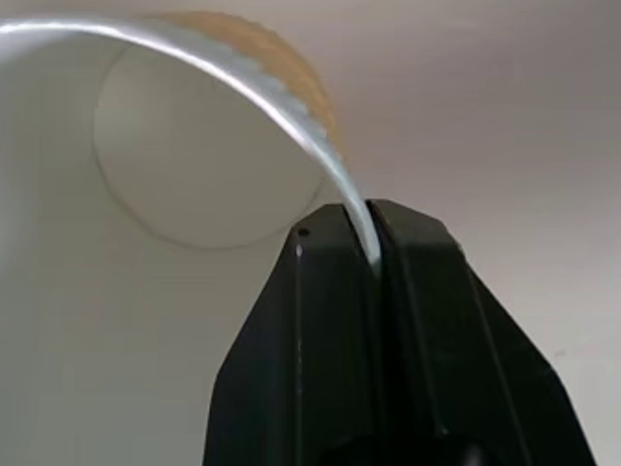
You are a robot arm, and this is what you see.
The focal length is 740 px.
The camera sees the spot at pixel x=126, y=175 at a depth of 17.3 centimeters.
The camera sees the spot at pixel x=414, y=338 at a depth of 6.7 centimeters.
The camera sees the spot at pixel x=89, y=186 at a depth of 16.7 centimeters.
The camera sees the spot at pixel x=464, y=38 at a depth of 24.8 centimeters.
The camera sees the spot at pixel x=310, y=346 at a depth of 6.7 centimeters.
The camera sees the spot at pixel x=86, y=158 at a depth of 16.7 centimeters.
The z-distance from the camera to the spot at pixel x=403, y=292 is 7.2 centimeters.
